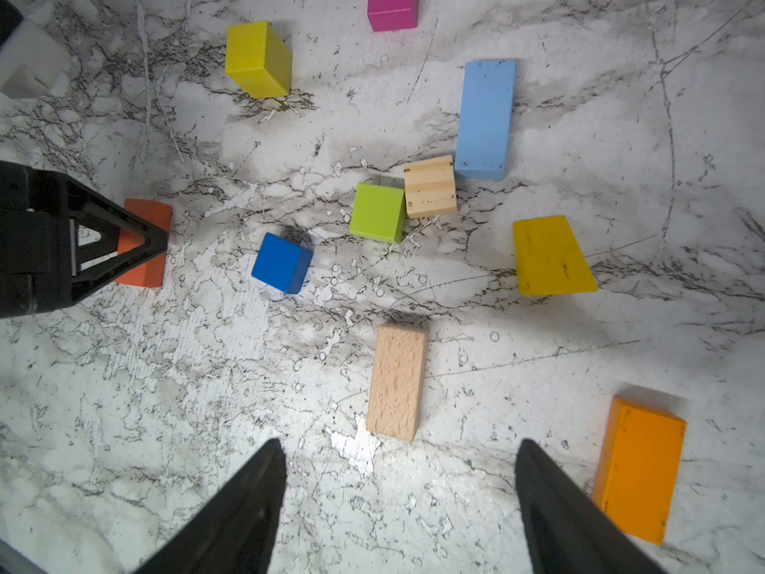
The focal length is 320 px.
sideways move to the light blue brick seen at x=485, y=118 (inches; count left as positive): -2.0
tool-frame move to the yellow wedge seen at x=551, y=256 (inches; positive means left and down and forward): (-3.1, -0.9, 3.4)
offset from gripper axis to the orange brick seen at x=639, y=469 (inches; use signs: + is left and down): (-4.7, 2.5)
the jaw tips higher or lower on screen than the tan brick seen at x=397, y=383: lower
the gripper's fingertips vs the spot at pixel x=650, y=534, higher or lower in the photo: higher
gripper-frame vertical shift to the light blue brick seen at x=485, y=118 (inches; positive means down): -3.2
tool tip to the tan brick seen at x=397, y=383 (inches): 3.6
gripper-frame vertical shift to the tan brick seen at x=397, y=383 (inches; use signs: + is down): 1.9
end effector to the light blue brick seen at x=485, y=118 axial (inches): 5.5
